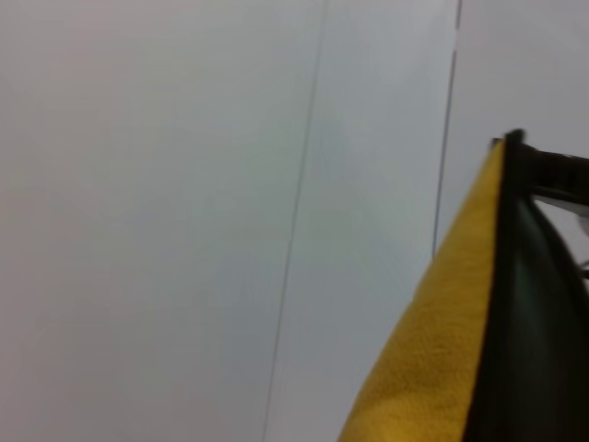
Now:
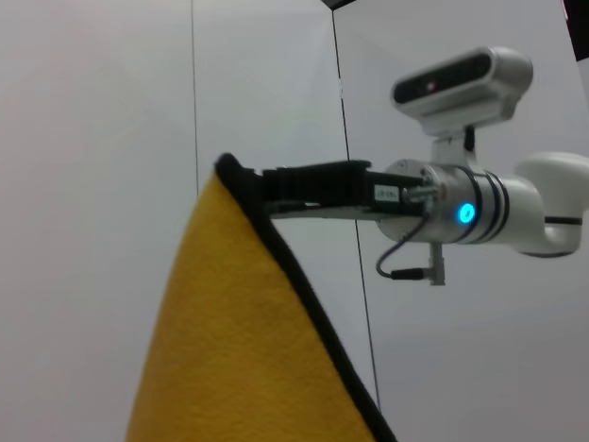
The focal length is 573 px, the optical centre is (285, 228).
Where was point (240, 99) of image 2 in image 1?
[351, 42]
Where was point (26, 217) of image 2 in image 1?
[151, 133]
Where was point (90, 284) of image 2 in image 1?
[195, 207]
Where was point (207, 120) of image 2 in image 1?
[318, 59]
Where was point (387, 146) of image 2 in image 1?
[482, 114]
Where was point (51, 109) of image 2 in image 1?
[185, 27]
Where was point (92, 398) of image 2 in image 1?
[182, 312]
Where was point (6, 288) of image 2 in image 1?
[125, 198]
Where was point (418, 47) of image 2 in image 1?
[537, 16]
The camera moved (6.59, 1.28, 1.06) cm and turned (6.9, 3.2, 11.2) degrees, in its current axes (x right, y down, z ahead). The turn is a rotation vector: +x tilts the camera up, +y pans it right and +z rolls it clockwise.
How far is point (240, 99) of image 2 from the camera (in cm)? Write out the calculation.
In image 1: (351, 42)
Lens distortion: small
Corrected for the turn = (351, 42) rotated by (-6.9, -3.2, -11.2) degrees = (288, 110)
Disparity in x = 288 - 240 = 48 px
Pixels from centre = 288 - 285 = 3 px
Depth = (focal length * move right - pixels from centre * move ahead) / disparity = (573 * 6.59 - 3 * 1.06) / 48 = (3776.07 - 3.18) / 48 = 3772.89 / 48 = 78.6 cm
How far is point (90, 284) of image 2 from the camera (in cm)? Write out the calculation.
In image 1: (195, 207)
Lens distortion: small
Corrected for the turn = (195, 207) rotated by (-6.9, -3.2, -11.2) degrees = (166, 297)
Disparity in x = 166 - 90 = 76 px
Pixels from centre = 166 - 285 = -119 px
Depth = (focal length * move right - pixels from centre * move ahead) / disparity = (573 * 6.59 - (-119) * 1.06) / 76 = (3776.07 - (-126.14)) / 76 = 3902.21 / 76 = 51.3 cm
